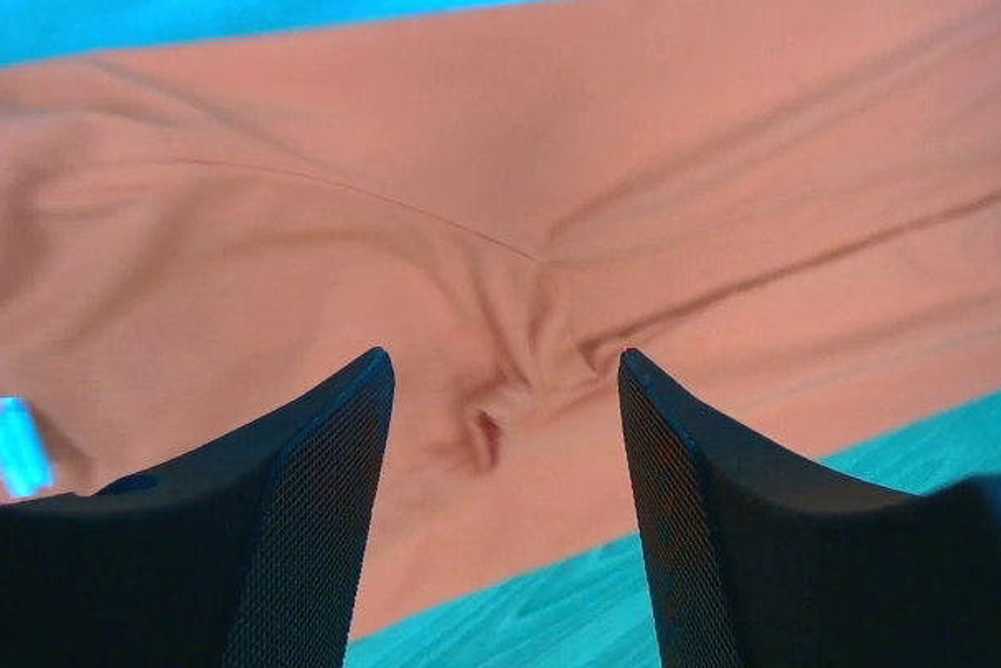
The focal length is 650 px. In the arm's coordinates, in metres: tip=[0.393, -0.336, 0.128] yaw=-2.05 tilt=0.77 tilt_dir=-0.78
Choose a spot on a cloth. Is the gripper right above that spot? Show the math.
Cloth: at (767, 180)
Spot straight below the gripper: (437, 291)
Error right in the image ~ 0.145 m
Error up in the image ~ 0.043 m
Image right, in the arm's axes = (cos(yaw), sin(yaw)) = (cos(-2.05), sin(-2.05)) = (-0.461, -0.887)
Image up, in the arm's axes = (-sin(yaw), cos(yaw)) = (0.887, -0.461)
Move = error right * image right + error up * image up = 0.145 * (-0.461, -0.887) + 0.043 * (0.887, -0.461) = (-0.029, -0.148) m
Target = tip + move = (0.393, -0.336) + (-0.029, -0.148) = (0.364, -0.484) m
Distance to move = sqrt((-0.029)**2 + (-0.148)**2) = 0.151 m
Lined up (within 0.02 m)? 0.151 >= 0.02, so no
